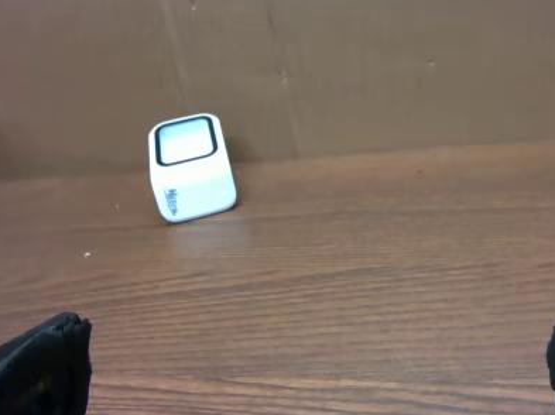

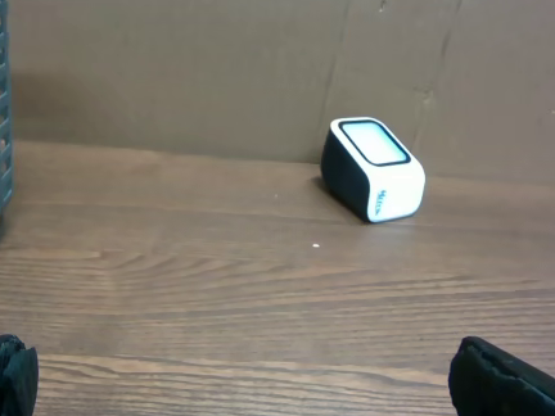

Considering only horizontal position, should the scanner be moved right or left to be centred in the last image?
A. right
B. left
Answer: B
